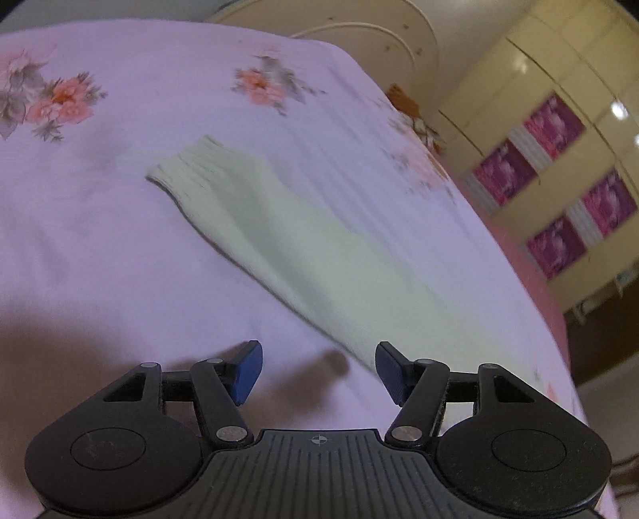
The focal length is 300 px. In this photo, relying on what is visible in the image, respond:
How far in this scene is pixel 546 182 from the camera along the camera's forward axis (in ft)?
5.87

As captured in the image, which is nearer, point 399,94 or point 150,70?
point 150,70

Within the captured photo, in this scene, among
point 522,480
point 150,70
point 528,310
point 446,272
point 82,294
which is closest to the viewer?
point 522,480

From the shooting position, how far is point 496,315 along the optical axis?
29.7cm

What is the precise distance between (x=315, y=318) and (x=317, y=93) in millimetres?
285

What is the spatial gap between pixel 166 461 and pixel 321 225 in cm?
17.7

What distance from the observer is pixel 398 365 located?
0.363 ft

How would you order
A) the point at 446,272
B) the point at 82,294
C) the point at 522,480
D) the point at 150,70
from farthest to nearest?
the point at 446,272
the point at 150,70
the point at 82,294
the point at 522,480

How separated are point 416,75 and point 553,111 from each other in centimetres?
120.0

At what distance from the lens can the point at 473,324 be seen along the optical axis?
0.840 ft

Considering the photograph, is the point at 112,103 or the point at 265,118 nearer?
the point at 112,103

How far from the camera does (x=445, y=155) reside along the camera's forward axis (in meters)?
2.24

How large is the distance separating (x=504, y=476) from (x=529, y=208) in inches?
102.08

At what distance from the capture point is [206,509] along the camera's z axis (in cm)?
3.7

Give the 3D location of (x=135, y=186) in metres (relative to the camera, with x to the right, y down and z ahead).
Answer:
(-0.103, -0.051, 0.139)

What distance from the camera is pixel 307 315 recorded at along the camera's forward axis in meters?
0.16

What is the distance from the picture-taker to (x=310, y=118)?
27.7cm

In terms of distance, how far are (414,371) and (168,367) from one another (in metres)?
0.10

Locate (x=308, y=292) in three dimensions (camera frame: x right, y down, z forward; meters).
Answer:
(-0.008, 0.008, 0.170)

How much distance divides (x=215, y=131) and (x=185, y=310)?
0.14 m

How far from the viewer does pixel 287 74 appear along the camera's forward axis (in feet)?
0.97

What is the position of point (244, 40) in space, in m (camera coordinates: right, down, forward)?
(-0.095, -0.289, 0.274)

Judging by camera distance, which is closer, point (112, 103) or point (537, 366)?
point (112, 103)
